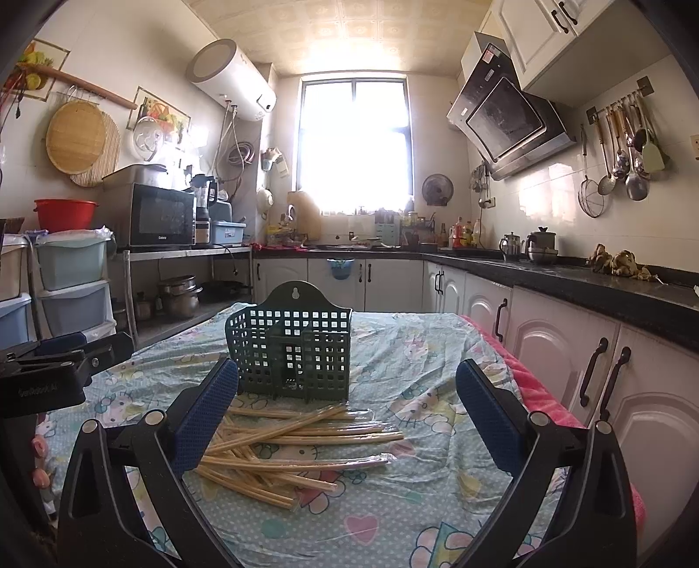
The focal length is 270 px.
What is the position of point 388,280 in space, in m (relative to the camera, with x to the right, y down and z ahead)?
(0.288, -0.048, 1.859)

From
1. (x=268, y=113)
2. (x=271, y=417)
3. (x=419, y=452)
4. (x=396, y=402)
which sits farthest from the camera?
(x=268, y=113)

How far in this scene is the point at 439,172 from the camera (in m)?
2.22

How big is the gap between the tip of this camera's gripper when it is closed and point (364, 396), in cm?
26.7

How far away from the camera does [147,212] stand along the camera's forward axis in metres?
0.84

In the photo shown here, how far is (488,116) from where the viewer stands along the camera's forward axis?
116.9 centimetres

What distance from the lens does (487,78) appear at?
2.982ft

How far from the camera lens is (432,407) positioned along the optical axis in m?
0.33

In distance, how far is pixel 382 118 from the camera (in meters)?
2.32

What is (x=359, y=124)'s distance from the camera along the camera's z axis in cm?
234.8

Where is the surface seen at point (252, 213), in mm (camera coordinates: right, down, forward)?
(-803, -622, 2122)

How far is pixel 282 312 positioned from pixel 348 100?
9.149ft

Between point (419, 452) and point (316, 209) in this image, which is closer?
point (419, 452)

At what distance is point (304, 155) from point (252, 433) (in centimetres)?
264.6

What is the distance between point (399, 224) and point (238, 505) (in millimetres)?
2355

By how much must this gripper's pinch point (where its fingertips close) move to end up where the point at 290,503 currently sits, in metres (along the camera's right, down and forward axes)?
(-0.049, 0.148, 0.041)

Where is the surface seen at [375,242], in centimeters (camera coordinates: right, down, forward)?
(24.1, -38.0, 226.8)

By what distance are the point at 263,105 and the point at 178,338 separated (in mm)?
2080

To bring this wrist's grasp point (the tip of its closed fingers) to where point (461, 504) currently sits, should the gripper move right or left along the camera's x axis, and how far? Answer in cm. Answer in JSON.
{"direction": "right", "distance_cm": 9.8}

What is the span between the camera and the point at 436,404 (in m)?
0.34

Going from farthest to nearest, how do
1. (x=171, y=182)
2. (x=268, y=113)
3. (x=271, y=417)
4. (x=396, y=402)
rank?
1. (x=268, y=113)
2. (x=171, y=182)
3. (x=396, y=402)
4. (x=271, y=417)

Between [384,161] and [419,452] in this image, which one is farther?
[384,161]

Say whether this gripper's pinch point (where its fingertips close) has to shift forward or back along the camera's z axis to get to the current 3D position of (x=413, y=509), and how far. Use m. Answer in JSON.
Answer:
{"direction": "forward", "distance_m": 0.036}

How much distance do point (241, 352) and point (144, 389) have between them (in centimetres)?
19.0

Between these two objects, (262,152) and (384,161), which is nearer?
(262,152)

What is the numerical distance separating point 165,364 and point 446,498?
0.50m

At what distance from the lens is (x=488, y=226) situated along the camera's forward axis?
73.99 inches
